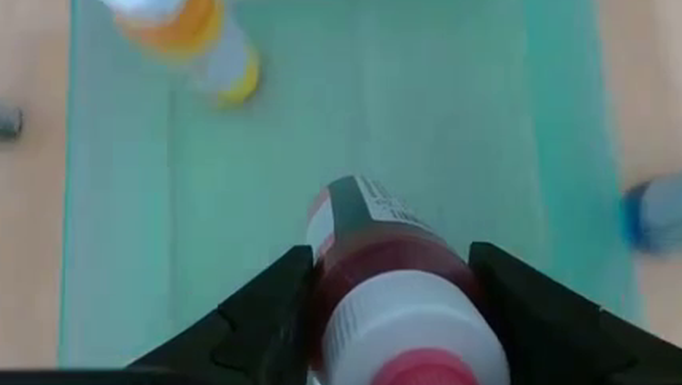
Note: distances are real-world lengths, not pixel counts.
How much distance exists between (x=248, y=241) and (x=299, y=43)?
0.319ft

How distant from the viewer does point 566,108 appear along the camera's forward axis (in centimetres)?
23.1

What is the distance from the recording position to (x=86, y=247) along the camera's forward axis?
0.241m

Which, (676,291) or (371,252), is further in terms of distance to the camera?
(676,291)

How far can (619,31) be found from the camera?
235 mm

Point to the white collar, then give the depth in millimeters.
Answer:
(396,320), 73 millimeters

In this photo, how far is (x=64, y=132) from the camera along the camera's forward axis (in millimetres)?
251

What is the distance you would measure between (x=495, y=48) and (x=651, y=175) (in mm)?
90

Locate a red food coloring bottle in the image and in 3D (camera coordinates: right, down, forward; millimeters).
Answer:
(383, 269), at (7, 13, 86)

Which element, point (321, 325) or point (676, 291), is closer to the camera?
point (321, 325)

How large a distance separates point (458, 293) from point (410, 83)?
17.5 cm

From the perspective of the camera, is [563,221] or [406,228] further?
[563,221]

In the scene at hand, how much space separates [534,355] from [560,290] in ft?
0.042

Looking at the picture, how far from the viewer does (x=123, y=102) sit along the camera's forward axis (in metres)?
0.251

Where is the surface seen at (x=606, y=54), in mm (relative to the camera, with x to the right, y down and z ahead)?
(123, -64, 234)

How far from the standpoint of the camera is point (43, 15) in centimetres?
26.3

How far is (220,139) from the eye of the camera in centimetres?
24.4

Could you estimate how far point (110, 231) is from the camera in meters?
0.242

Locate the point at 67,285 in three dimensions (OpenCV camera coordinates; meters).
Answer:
(-0.126, 0.043, 0.239)
